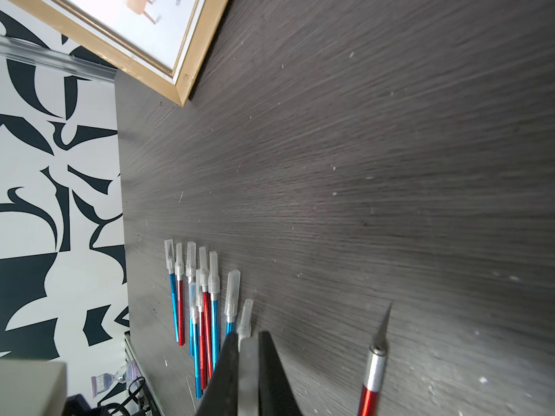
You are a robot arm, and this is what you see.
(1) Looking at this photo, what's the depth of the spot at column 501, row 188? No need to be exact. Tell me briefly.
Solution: The distance between the lens and the spot at column 501, row 188 is 10 cm.
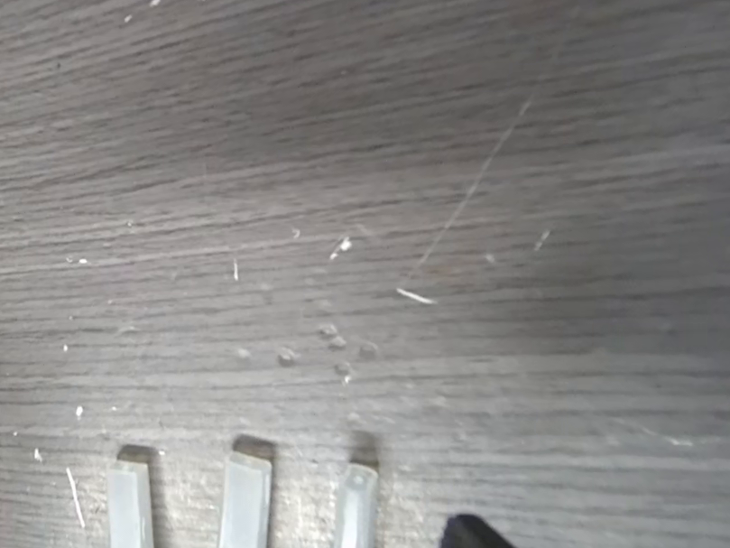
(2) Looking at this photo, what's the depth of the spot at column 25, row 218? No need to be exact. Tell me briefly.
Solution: The distance between the lens and the spot at column 25, row 218 is 15 cm.
